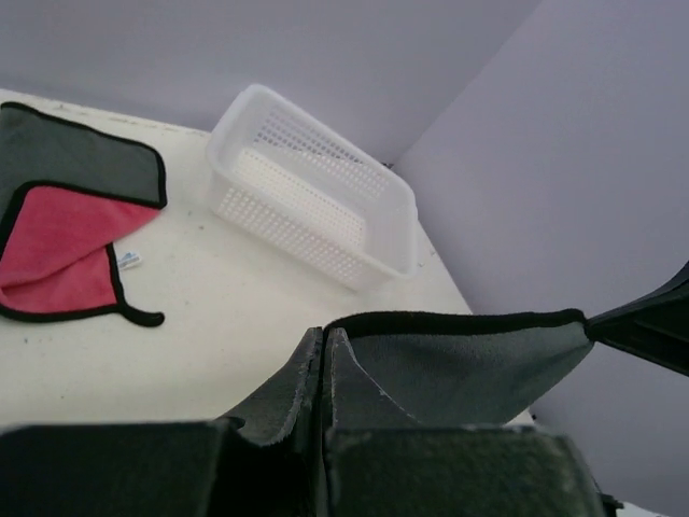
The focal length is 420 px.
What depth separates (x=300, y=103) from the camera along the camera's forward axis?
77.5 centimetres

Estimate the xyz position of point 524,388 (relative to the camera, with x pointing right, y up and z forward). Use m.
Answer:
(0.121, -0.088, 0.290)

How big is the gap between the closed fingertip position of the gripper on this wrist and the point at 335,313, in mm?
492

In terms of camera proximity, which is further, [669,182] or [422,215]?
[422,215]

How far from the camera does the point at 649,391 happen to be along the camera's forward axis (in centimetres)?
71.1

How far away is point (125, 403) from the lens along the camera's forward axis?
40.1cm

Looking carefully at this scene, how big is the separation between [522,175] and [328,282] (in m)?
0.477

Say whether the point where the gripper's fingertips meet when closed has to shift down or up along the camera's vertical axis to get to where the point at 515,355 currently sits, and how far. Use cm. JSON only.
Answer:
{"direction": "down", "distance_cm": 3.2}

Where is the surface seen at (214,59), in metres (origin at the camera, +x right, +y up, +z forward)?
(-0.205, 0.303, 0.624)

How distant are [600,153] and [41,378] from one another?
2.868ft

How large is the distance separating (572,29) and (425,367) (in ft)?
2.770

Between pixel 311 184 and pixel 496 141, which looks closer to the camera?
pixel 311 184

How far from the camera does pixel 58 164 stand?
0.490 metres

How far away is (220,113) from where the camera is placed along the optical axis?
71.2 centimetres

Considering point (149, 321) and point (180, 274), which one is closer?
point (149, 321)

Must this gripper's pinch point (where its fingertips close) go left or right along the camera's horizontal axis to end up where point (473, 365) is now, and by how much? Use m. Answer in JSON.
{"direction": "right", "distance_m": 0.074}

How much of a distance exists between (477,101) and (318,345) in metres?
0.930

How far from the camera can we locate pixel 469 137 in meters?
0.936

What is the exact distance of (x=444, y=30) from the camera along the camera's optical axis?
768 millimetres

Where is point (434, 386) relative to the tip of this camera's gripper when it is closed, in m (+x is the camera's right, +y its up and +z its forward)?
(0.050, -0.038, 0.064)

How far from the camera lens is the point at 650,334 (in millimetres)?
313

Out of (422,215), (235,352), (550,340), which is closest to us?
(550,340)

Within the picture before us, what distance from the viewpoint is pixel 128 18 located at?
20.70 inches

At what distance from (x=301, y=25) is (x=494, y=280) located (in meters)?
0.614

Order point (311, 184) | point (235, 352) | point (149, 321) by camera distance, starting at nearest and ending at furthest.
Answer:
point (149, 321), point (235, 352), point (311, 184)

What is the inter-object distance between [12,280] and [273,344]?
0.280 metres

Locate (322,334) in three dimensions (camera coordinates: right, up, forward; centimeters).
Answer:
(-0.9, -2.3, 13.3)
